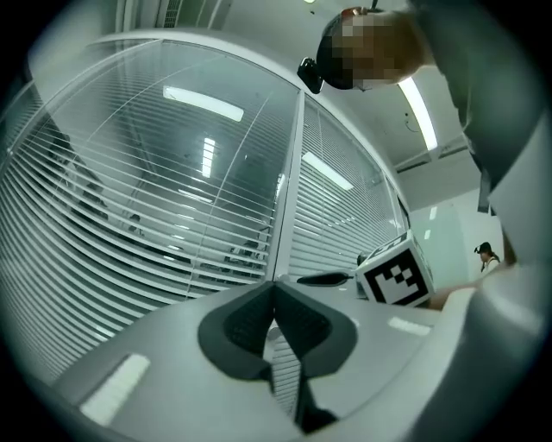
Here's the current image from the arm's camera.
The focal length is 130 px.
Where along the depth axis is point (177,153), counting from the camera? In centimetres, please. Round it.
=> approx. 25 cm
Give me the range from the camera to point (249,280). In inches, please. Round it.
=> approx. 10 in
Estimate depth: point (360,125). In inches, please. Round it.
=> approx. 49 in
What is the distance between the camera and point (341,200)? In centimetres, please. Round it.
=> approx. 53 cm
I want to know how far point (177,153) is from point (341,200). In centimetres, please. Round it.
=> approx. 60 cm
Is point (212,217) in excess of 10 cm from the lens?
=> yes
